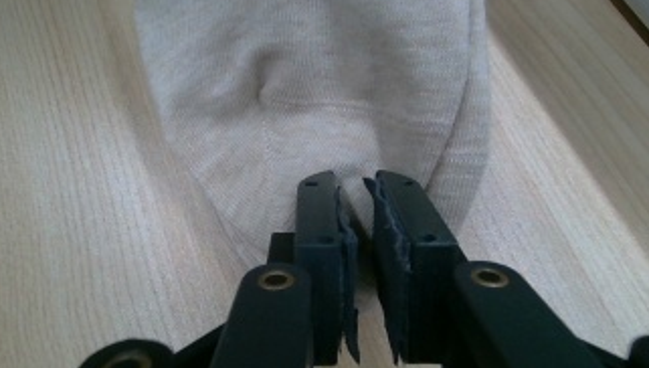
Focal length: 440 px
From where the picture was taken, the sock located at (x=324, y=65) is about 105 millimetres away.
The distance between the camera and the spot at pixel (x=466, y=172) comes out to 98 millimetres.
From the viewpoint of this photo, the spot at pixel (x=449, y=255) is 65 millimetres away.
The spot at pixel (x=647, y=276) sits 122 millimetres from the camera.
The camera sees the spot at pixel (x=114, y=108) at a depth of 136 millimetres.
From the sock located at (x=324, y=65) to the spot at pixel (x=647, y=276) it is 105 millimetres.
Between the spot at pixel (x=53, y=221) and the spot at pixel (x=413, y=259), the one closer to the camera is the spot at pixel (x=413, y=259).
